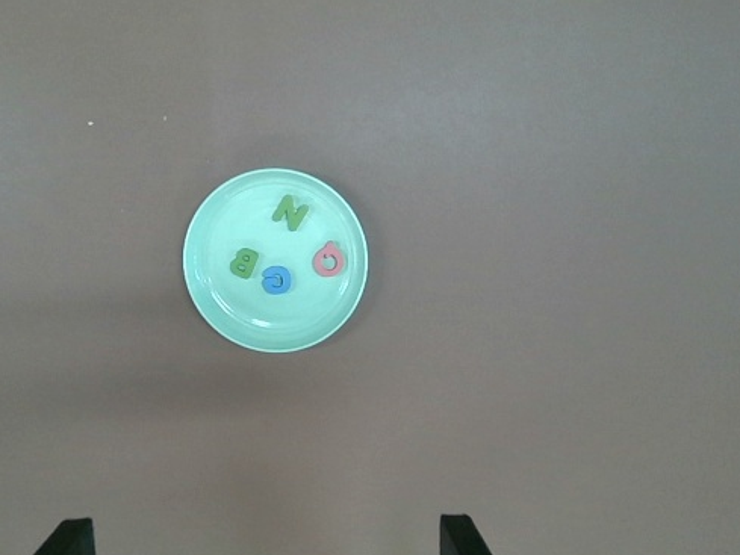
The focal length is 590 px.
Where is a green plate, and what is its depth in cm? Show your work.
Location: (274, 257)
Edge pixels: (183, 260), (366, 260)
Size in pixels = 366 − 183 = 183 px
Physical size ≈ 19.7 cm
Depth = focal length × physical size ÷ size in pixels = 590 × 19.7 ÷ 183 = 63.5 cm
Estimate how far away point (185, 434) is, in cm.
69.9
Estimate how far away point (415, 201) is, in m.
0.636
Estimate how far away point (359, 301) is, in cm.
66.0
